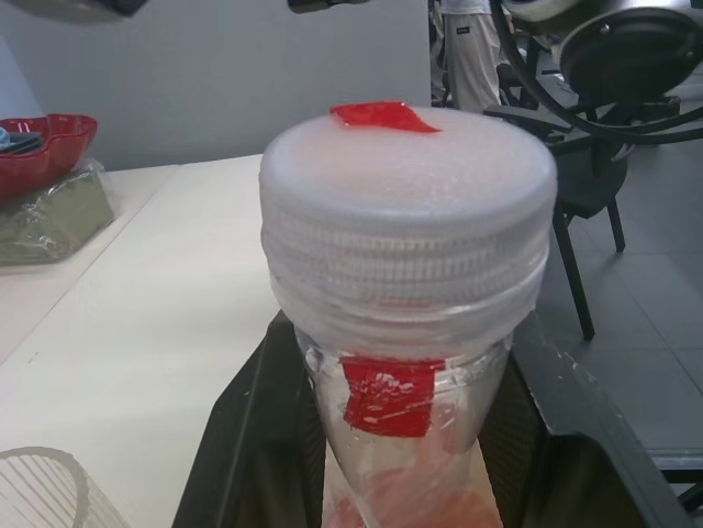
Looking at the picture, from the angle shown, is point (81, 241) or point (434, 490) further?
point (81, 241)

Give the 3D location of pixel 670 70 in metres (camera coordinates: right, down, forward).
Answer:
(0.165, -0.098, 0.220)

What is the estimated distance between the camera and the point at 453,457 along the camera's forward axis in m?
0.067

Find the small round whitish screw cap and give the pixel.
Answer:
[406, 193]

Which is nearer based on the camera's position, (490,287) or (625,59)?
(490,287)

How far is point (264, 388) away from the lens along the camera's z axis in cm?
6.0

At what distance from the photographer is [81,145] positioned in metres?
0.463

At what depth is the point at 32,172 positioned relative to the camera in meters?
0.419

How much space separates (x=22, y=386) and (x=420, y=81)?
0.579 meters

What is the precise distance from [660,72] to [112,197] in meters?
0.608

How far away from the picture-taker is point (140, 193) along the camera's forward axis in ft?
1.941

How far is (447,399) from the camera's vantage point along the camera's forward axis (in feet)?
0.195

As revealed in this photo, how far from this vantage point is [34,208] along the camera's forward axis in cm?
42.5

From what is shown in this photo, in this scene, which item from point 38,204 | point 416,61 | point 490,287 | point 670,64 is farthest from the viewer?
point 416,61

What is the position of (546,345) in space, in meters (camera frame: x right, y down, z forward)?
(0.029, 0.012, 0.063)

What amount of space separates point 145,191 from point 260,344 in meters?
0.599

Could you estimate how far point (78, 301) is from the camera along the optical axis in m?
0.385
